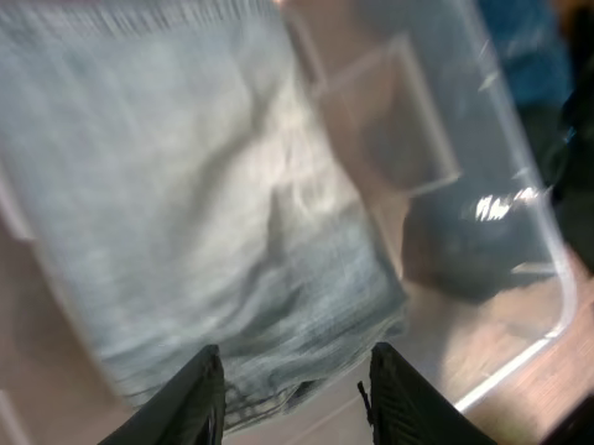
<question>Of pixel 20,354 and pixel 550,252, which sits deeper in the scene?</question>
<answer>pixel 550,252</answer>
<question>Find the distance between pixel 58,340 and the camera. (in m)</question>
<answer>0.249</answer>
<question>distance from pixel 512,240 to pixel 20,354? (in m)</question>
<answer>0.365</answer>
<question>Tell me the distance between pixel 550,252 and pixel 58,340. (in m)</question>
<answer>0.384</answer>
